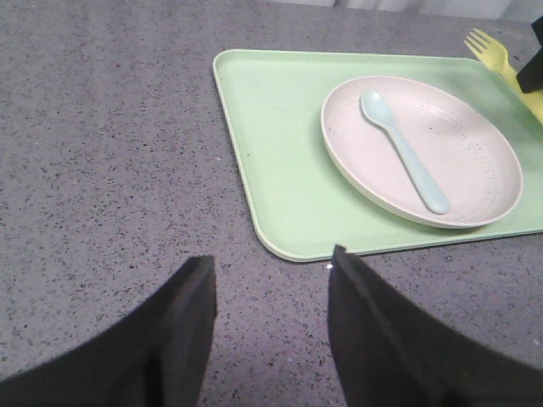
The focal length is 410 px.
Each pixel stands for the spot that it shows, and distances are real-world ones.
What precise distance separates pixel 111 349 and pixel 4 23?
47.8 cm

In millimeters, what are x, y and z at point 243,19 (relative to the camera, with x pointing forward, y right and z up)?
(537, -36, 211)

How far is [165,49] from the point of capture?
459 mm

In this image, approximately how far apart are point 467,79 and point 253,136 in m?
0.326

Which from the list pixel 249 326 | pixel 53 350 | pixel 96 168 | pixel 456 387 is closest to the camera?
pixel 456 387

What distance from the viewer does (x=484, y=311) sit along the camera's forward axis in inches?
12.82

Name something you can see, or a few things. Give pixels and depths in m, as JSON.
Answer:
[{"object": "pale blue spoon", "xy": [404, 149], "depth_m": 0.413}]

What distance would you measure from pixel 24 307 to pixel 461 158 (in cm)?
40.4

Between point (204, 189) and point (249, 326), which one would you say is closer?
point (249, 326)

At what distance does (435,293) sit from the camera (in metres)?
0.327

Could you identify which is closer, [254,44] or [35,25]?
[35,25]

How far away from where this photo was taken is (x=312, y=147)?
1.323 feet

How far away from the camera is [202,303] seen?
4.06 inches

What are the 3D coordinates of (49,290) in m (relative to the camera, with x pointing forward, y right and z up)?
(0.267, -0.142, -0.067)

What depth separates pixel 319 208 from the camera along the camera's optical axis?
1.167ft

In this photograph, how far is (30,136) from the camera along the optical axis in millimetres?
344

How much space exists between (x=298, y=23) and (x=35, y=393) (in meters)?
0.562

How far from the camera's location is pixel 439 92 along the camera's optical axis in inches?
18.30
